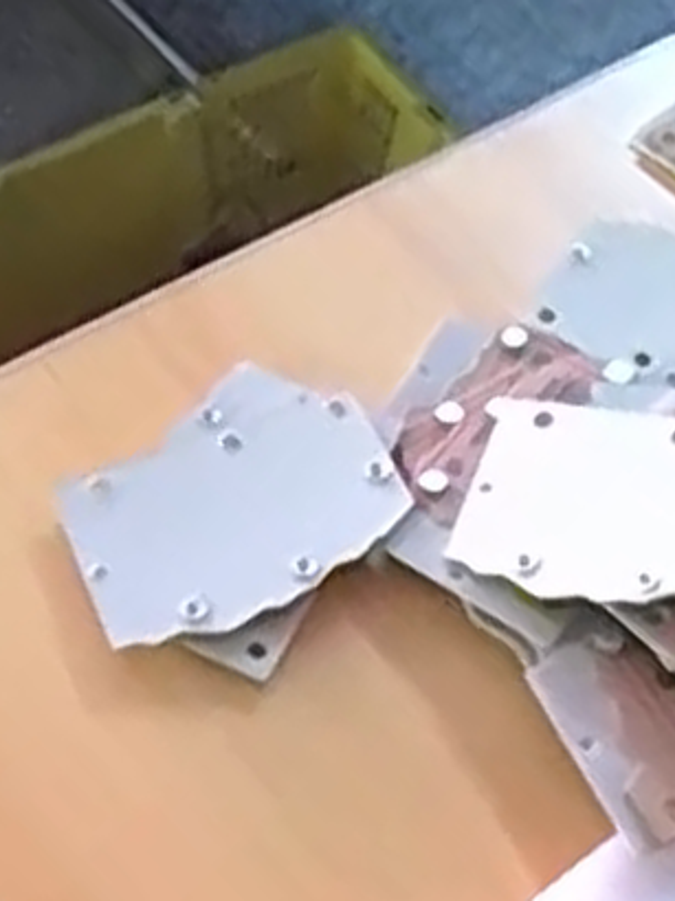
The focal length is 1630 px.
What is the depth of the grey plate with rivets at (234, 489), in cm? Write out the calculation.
Endpoints: (90, 601), (366, 413)
Actual size ≈ 8.6 cm
Size in the image = √((366 - 90)² + (601 - 413)²) = 334 px
Distance from the camera = focal length · actual size / size in the image = 1630 · 8.6 / 334 = 42.0 cm
